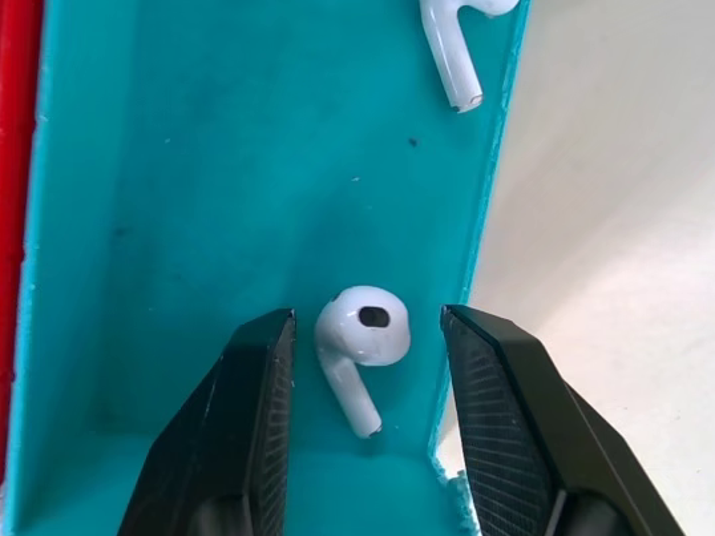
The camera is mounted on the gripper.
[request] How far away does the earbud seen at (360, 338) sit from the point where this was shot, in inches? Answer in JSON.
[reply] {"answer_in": 4.2}
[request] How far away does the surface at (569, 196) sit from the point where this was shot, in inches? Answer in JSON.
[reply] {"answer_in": 5.1}
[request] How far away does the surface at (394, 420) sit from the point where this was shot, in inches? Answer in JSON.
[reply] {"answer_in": 4.9}
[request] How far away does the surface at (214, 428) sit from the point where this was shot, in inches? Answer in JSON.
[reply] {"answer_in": 2.5}
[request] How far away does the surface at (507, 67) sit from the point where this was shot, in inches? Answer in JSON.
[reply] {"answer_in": 4.6}
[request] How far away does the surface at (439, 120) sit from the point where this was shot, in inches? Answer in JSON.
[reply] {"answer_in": 4.6}
